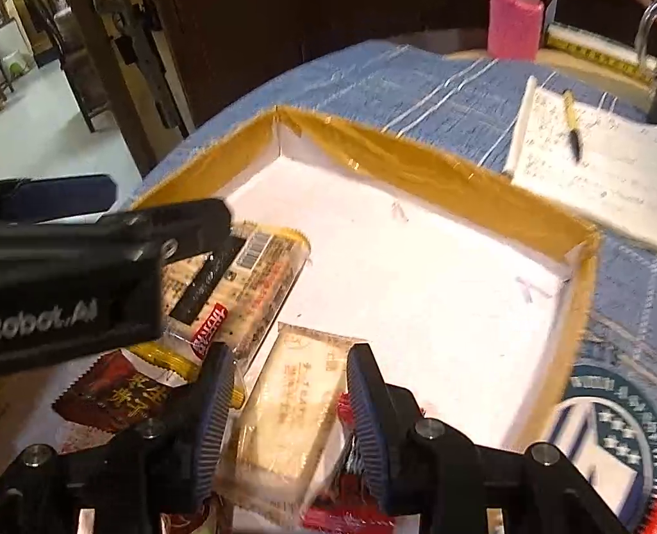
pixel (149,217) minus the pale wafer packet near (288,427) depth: -60 mm
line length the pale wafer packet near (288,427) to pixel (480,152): 243 mm
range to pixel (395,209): 244 mm
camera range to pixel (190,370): 173 mm
